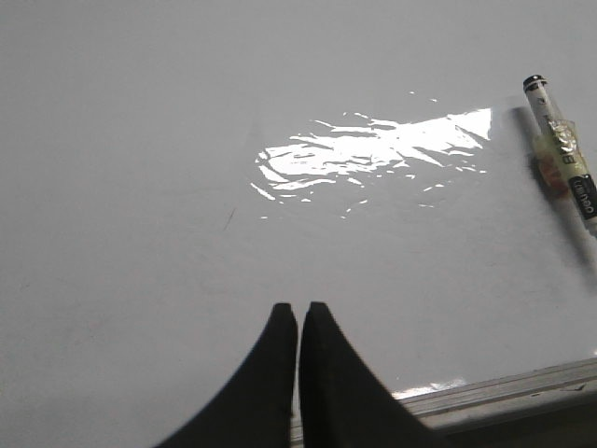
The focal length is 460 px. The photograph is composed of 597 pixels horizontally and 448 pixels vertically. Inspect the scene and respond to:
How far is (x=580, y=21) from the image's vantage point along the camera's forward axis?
0.364 m

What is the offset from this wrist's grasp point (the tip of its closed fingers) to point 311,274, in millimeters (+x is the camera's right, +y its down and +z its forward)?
(8, 9, 161)

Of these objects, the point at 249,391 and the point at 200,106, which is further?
the point at 200,106

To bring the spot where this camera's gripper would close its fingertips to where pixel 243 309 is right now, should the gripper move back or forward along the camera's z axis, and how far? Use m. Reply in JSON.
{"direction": "forward", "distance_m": 0.151}

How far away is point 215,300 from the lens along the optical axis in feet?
0.884

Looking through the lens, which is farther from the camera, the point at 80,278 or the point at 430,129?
the point at 430,129

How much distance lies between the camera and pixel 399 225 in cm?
29.2

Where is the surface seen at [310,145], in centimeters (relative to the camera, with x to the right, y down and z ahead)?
(0.8, -4.1, 31.3)

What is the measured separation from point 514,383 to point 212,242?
0.190 metres

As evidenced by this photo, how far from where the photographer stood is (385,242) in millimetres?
287

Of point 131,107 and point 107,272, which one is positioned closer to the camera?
point 107,272

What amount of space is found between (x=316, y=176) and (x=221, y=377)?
0.444 ft

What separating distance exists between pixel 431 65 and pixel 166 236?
22.5 centimetres

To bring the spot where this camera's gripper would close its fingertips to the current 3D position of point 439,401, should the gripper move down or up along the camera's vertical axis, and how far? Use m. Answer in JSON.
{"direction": "down", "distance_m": 0.073}

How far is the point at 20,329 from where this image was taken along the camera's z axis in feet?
0.854

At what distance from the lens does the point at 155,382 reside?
250 mm

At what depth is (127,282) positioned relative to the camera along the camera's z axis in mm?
273

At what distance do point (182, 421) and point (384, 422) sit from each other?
0.679ft

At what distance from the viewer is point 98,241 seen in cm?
28.3

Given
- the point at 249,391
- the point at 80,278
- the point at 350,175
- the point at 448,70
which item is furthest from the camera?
the point at 448,70

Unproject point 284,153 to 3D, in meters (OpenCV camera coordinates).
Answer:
(-0.010, -0.035, 0.310)

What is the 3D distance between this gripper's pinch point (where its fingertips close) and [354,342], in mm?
155

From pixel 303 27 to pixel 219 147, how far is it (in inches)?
4.75

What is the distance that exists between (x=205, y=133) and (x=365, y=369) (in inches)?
10.03

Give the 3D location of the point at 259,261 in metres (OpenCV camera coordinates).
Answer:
(-0.024, 0.034, 0.279)

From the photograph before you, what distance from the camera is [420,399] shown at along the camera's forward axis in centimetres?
25.1

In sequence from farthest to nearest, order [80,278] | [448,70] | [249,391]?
[448,70]
[80,278]
[249,391]
